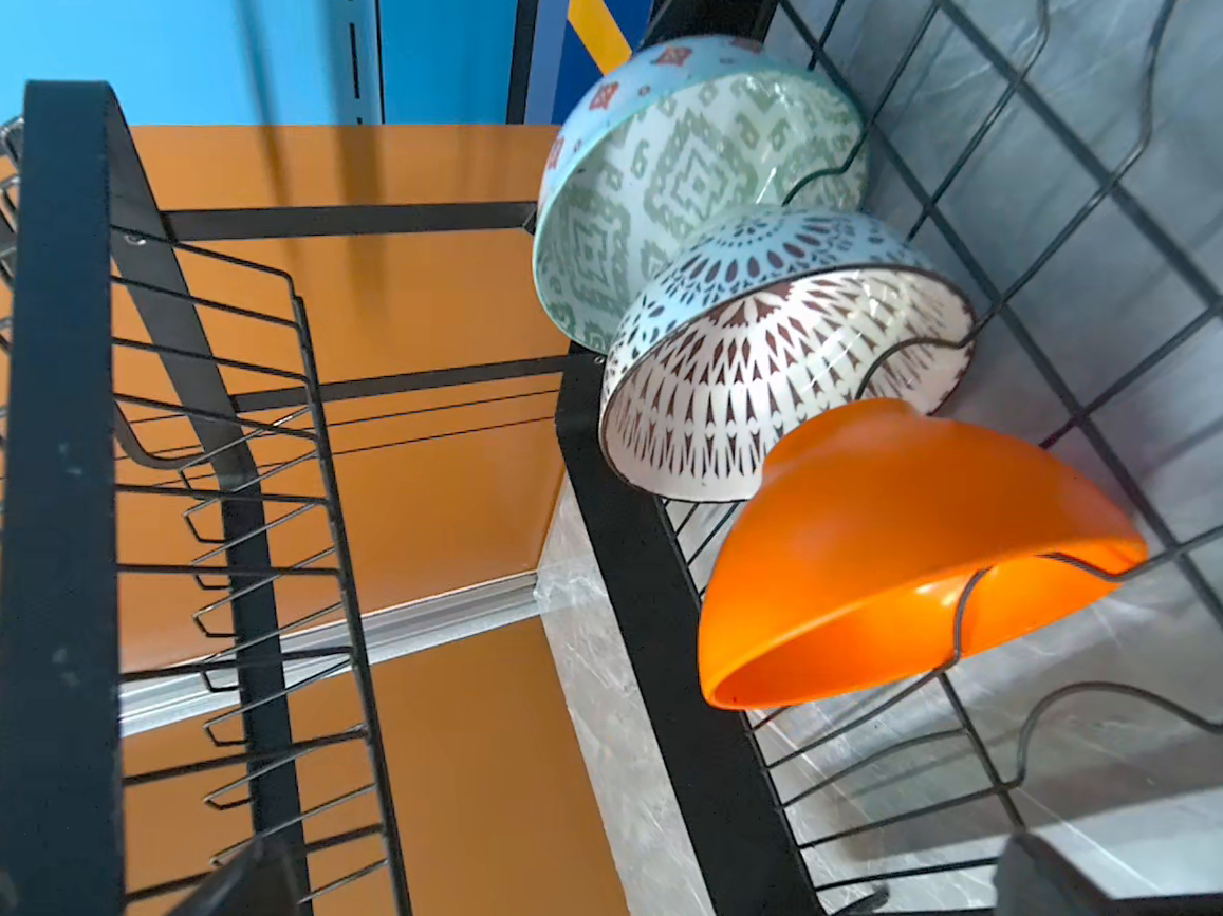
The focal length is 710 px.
I'd like to know the width of the plain orange bowl. A rough figure will do. Tell me briefly.
I'd estimate 4 in.
Report the depth value at the plain orange bowl. A rough figure will do. Tell me briefly.
Depth: 6 in.
